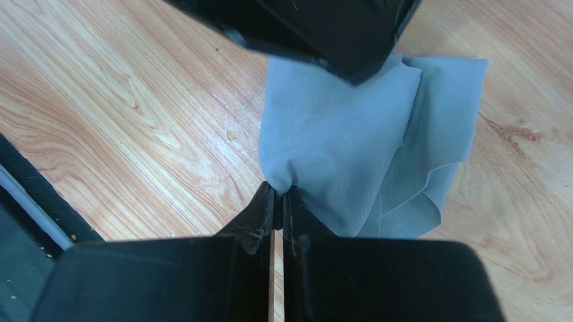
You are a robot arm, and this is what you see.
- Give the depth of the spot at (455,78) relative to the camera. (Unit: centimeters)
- roughly 11.6 cm
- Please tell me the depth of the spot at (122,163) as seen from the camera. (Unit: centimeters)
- roughly 17.3 cm
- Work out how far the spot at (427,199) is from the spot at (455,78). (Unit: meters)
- roughly 0.055 m
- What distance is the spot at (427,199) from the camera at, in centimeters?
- roughly 13.4 cm
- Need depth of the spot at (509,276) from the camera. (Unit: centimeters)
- roughly 13.9 cm
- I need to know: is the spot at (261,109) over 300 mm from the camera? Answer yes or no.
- no
